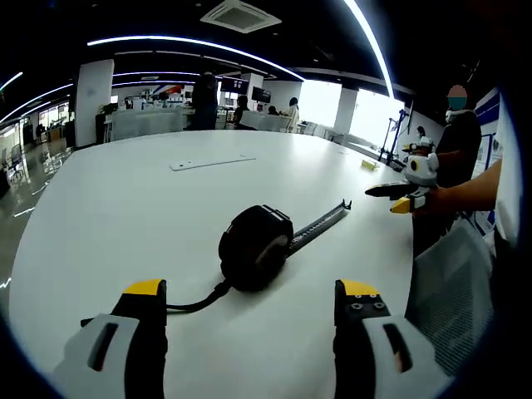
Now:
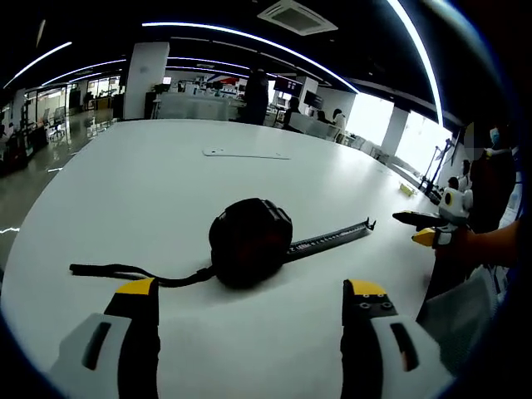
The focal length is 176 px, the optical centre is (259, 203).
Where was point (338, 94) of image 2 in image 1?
[285, 85]
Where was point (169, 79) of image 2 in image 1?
[116, 97]
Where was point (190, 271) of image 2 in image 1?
[208, 290]
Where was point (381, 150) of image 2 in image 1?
[334, 131]
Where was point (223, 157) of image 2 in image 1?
[191, 169]
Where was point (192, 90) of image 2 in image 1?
[140, 105]
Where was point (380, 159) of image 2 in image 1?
[335, 140]
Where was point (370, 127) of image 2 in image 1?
[320, 111]
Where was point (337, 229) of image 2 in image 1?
[320, 216]
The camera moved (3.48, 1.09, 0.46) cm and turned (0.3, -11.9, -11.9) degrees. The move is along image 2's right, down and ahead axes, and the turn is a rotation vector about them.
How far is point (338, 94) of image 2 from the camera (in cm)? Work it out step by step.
Match in image 1: (285, 85)
Lens distortion: too large to triangulate
Depth by eye ~ 542.5 cm
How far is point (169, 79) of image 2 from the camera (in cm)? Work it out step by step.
Match in image 1: (116, 97)
Lens distortion: too large to triangulate
Depth by eye ~ 453.5 cm
